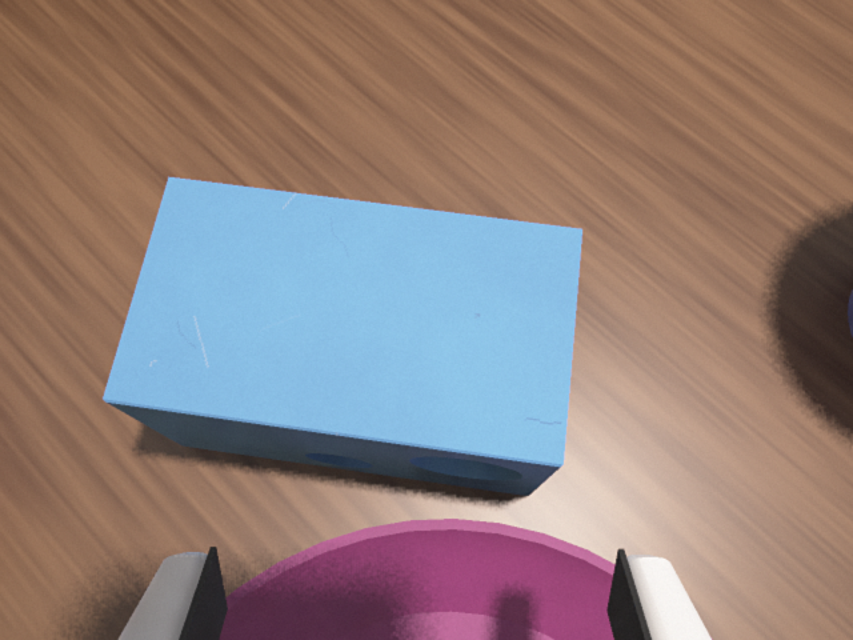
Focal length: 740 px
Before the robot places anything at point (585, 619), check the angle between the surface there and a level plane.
39 deg
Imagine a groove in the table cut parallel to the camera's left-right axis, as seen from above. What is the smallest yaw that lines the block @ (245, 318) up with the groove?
8 deg
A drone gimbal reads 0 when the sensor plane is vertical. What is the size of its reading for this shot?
70 deg
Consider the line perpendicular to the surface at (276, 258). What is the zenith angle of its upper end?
0 deg
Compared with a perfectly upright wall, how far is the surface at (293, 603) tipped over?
49 deg
